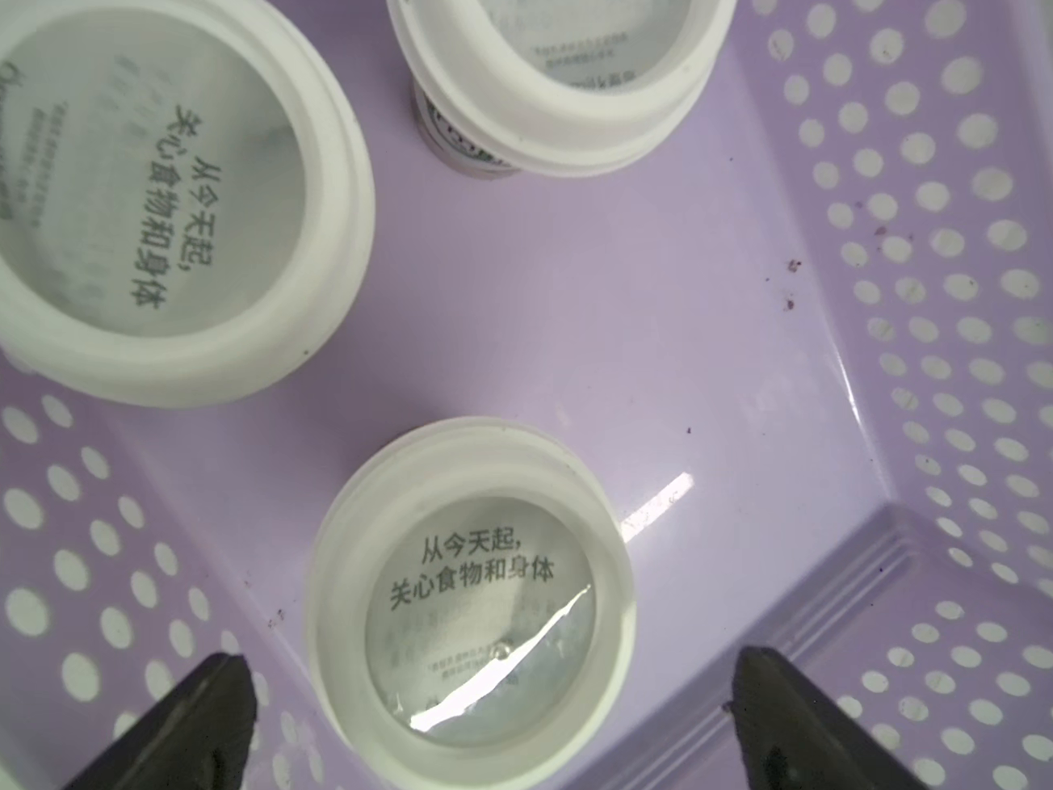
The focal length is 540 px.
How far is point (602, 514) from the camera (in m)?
0.110
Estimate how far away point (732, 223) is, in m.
0.202
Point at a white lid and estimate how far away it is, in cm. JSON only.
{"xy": [470, 607], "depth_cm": 10.7}
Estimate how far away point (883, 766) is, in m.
0.069
